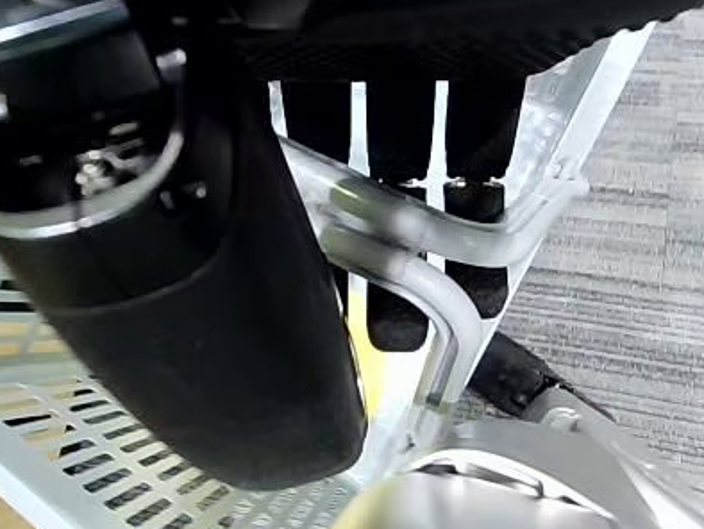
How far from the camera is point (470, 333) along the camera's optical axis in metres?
0.120

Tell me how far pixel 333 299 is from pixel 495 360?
0.506m

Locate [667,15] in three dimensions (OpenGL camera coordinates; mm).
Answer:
(35, 28, -59)

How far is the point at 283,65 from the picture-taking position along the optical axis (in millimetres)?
67

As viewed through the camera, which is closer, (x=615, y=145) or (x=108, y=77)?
(x=108, y=77)

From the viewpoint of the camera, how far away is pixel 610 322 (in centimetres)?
59.1

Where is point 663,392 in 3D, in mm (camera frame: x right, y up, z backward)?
(328, -134, -567)

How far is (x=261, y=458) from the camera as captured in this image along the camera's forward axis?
0.087 metres

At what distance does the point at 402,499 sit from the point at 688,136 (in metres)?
0.638

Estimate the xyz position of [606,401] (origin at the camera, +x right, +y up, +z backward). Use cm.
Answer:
(27.4, -14.7, -57.9)

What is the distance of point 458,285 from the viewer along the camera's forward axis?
11.4cm

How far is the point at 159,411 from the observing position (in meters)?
0.074

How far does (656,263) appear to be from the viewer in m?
0.589

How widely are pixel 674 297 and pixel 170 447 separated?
2.045 ft

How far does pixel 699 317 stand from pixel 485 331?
0.554 metres

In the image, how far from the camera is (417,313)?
0.121 meters

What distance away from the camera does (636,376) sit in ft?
1.887

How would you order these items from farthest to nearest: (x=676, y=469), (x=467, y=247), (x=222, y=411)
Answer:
1. (x=676, y=469)
2. (x=467, y=247)
3. (x=222, y=411)

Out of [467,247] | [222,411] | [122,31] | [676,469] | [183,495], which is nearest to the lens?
[122,31]

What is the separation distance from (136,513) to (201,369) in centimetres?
25.8

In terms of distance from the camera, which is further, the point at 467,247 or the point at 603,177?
the point at 603,177

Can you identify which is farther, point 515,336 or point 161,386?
point 515,336

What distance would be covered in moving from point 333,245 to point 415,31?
4.8cm
